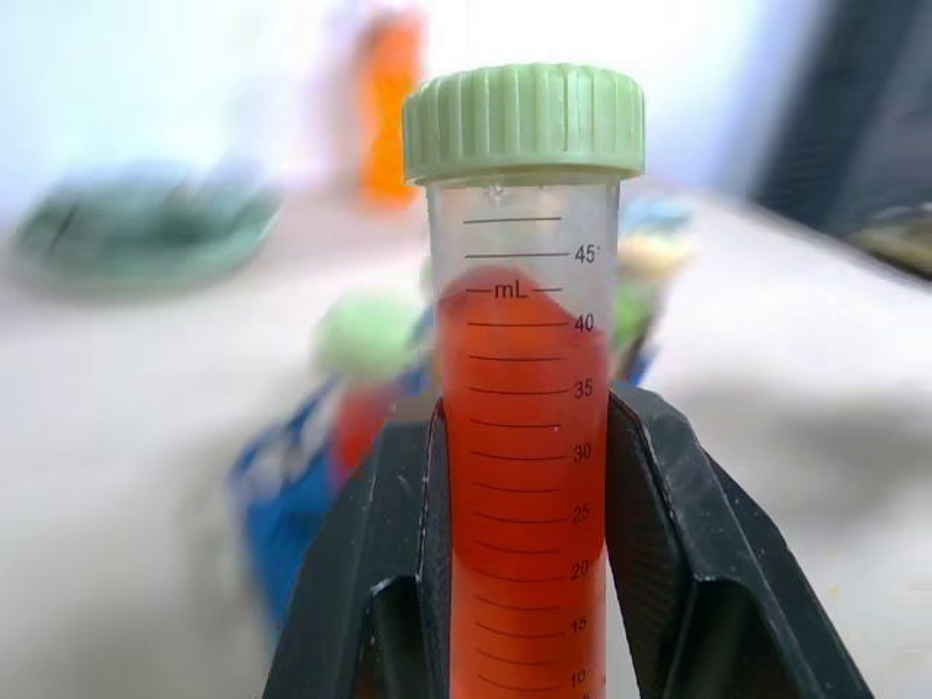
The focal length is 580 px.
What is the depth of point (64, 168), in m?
0.495
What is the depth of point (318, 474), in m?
0.233
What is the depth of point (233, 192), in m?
0.464
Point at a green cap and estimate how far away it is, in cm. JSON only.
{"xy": [539, 115], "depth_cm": 7.0}
